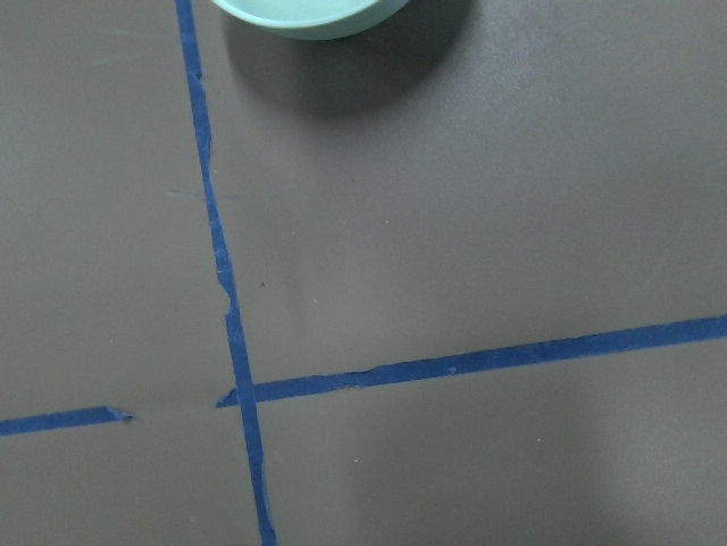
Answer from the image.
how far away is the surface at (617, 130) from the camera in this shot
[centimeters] 24.2 cm
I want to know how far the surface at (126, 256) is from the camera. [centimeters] 30.5 cm
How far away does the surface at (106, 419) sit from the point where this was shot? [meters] 0.309 m
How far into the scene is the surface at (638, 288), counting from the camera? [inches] 9.5 in
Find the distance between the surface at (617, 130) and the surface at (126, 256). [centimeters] 26.8 cm
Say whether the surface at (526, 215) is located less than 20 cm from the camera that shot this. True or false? False
